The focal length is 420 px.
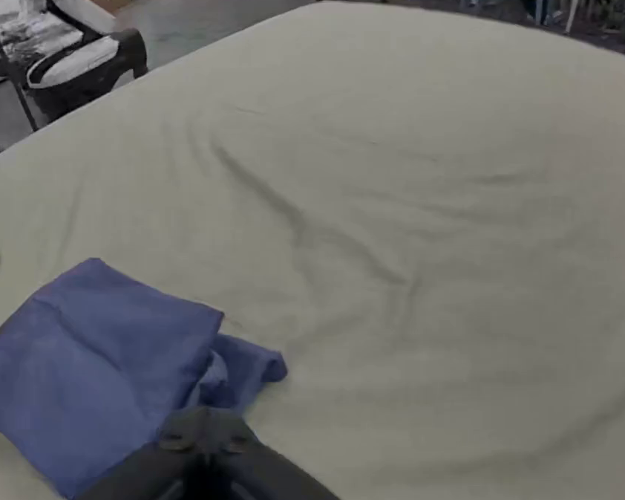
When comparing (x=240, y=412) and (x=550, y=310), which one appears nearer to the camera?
(x=240, y=412)

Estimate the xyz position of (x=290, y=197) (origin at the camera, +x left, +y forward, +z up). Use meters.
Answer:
(0.026, 0.510, 0.063)

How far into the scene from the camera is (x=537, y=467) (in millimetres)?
261

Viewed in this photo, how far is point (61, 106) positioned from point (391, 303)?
235.7 centimetres

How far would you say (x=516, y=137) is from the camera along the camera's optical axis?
578 millimetres

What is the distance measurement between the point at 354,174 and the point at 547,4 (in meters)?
3.155

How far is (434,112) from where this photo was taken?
64.6 centimetres

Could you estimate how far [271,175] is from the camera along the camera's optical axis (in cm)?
54.9

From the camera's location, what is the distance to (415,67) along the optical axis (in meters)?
0.797

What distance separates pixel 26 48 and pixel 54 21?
30.9cm

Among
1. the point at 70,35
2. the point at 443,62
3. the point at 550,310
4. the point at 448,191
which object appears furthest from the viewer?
the point at 70,35

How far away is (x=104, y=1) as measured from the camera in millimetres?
5379

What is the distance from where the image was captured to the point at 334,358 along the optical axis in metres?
0.345

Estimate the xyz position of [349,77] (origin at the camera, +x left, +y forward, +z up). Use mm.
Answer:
(-84, 782, 329)

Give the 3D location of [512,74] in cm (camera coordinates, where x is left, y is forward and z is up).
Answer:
(-41.5, 75.5, 33.5)

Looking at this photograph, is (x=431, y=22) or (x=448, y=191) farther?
(x=431, y=22)

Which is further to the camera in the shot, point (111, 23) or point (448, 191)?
point (111, 23)

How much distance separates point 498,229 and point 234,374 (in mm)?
314

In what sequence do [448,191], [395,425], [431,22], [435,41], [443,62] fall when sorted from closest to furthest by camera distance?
[395,425] < [448,191] < [443,62] < [435,41] < [431,22]

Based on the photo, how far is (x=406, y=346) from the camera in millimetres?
349

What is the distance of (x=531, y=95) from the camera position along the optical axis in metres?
0.684

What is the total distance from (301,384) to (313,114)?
475 mm

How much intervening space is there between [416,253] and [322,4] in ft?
4.124
